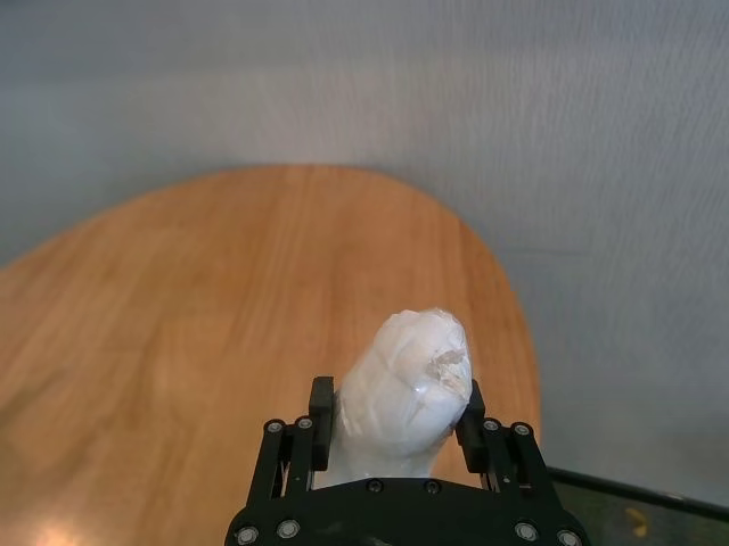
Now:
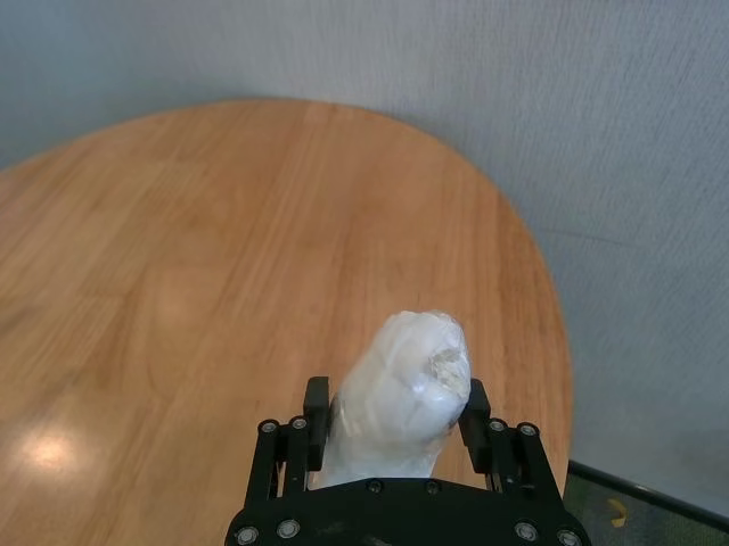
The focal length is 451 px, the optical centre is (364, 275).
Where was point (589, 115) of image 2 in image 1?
[527, 147]
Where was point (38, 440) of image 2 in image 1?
[80, 482]
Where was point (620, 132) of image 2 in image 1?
[556, 157]
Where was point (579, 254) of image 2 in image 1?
[545, 267]
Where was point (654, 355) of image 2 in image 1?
[633, 353]
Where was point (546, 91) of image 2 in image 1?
[488, 131]
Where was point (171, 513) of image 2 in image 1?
[205, 523]
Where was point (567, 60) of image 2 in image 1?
[500, 105]
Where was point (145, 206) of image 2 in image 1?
[153, 270]
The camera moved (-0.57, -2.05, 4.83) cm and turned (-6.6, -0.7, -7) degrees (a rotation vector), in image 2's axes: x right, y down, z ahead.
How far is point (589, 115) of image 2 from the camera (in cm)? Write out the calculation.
Same point in image 1: (527, 147)
Lens distortion: small
With the camera's turn undone = (527, 147) rotated by (6.6, 0.7, 7) degrees = (558, 111)
Parallax in x = 558 - 589 = -31 px
Pixels from centre = 558 - 364 = 194 px
Depth = (focal length * move right - pixels from centre * move ahead) / parallax = (451 * (-0.57) - 194 * 4.83) / (-31) = (-257.07 - 937.02) / (-31) = -1194.09 / (-31) = 38.5 cm
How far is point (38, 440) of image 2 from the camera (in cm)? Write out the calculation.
Same point in image 1: (80, 482)
Lens distortion: small
With the camera's turn undone = (80, 482) rotated by (6.6, 0.7, 7) degrees = (80, 387)
Parallax in y = 387 - 440 = -53 px
Pixels from centre = 387 - 275 = 112 px
Depth = (focal length * move down - pixels from centre * move ahead) / parallax = (451 * (-2.05) - 112 * 4.83) / (-53) = (-924.55 - 540.96) / (-53) = -1465.51 / (-53) = 27.7 cm
